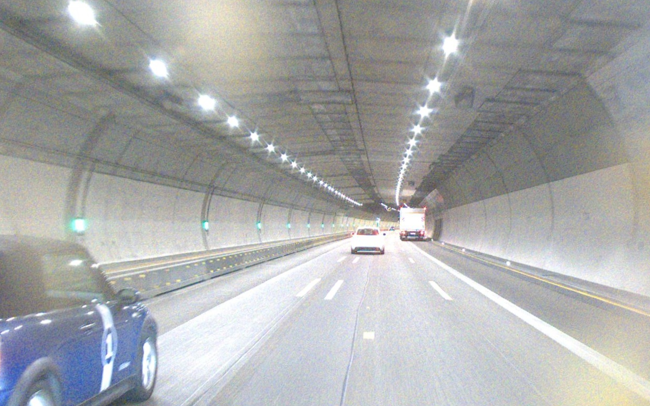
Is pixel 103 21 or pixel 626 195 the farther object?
pixel 626 195

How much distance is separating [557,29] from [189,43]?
24.8ft

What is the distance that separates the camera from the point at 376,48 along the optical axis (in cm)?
1897

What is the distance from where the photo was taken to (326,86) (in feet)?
80.1

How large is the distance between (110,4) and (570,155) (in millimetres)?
15338

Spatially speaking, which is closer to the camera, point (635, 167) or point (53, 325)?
point (53, 325)

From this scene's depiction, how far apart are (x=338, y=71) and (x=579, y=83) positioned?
20.0ft

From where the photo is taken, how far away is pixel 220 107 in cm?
2741

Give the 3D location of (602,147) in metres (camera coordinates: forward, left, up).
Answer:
(21.87, -7.25, 1.39)

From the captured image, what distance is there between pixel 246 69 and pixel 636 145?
378 inches

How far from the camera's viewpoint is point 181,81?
74.5 ft

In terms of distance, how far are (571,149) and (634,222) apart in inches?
207

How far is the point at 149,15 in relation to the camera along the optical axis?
16.0 meters

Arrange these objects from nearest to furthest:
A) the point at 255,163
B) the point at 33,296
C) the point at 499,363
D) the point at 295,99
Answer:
the point at 33,296 < the point at 499,363 < the point at 295,99 < the point at 255,163

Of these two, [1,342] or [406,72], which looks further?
[406,72]

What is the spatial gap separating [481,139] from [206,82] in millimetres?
16111

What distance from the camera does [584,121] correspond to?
2235 centimetres

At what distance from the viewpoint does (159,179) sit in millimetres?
36899

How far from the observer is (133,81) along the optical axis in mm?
22236

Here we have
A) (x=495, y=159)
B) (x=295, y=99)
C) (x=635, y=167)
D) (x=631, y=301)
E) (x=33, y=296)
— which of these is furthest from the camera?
(x=495, y=159)

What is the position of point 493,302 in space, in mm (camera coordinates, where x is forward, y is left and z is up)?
(17455, -3491, -1958)

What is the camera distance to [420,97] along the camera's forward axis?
1008 inches

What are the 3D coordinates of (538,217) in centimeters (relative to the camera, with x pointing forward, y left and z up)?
(3292, -834, -52)
